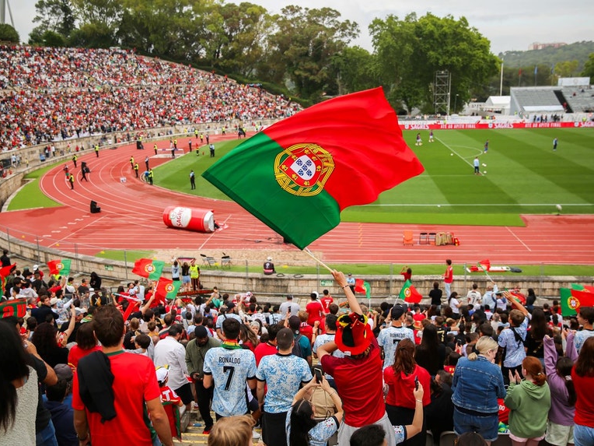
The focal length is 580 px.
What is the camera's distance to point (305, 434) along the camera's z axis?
5265 mm

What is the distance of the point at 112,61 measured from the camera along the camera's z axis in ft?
249

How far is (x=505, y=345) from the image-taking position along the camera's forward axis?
8.24 metres

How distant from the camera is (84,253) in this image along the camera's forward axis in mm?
24940

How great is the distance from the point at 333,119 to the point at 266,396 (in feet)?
13.7

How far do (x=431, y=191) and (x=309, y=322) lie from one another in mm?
25056

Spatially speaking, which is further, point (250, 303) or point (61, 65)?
point (61, 65)

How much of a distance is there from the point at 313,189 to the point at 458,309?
8204 millimetres

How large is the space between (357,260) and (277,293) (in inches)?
180

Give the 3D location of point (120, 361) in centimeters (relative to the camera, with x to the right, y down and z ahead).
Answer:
(-134, 105, 439)

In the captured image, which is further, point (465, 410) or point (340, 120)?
point (340, 120)

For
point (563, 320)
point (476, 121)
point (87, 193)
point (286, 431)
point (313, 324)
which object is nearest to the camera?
point (286, 431)

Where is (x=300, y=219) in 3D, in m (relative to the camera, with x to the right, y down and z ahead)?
(0.05, -0.05, 7.89)

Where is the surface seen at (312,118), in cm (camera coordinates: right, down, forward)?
(22, -149, 825)

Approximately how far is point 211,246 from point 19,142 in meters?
30.3

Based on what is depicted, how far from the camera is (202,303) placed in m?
15.8

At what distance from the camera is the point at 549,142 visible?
52470mm

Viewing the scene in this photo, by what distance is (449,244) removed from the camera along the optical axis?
24590 mm

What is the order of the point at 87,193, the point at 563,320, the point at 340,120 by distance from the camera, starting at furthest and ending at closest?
the point at 87,193, the point at 563,320, the point at 340,120

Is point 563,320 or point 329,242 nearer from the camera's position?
point 563,320

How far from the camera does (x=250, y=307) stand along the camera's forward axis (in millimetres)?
13459

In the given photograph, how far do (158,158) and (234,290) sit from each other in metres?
31.5

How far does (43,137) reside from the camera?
5096cm
